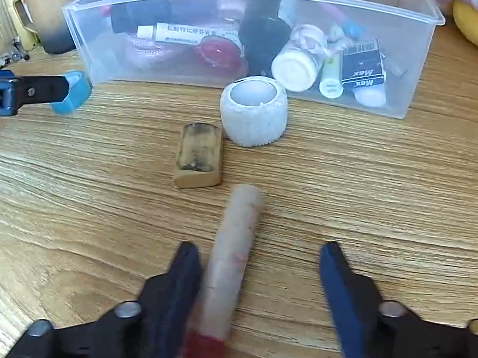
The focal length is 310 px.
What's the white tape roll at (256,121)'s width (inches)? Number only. 1.4
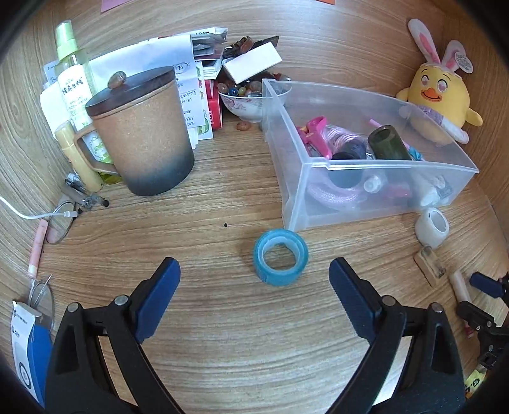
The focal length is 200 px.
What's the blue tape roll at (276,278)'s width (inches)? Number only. 1.5
